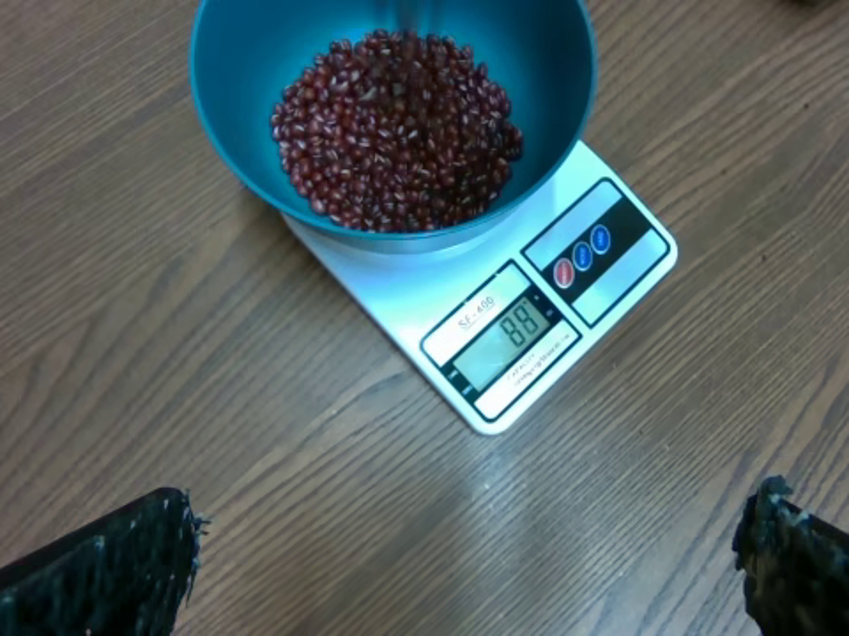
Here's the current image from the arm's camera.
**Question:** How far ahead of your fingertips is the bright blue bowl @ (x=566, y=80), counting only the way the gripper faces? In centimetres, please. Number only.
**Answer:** 21.3

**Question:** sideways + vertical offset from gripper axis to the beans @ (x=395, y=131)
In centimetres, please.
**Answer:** left: 4.0, up: 3.1

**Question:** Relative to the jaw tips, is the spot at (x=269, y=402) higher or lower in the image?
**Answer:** higher

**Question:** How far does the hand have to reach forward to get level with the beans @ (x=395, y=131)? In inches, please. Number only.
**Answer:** 8.8

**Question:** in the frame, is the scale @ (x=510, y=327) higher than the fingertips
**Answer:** yes

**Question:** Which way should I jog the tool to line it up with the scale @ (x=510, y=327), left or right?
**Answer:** right

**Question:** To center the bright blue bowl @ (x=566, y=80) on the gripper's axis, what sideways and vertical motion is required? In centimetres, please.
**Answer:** right: 4.2, up: 5.5

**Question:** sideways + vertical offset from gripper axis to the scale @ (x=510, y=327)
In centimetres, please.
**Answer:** right: 1.8, down: 6.2

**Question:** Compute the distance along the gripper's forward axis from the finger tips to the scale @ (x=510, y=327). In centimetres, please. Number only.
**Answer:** 19.4

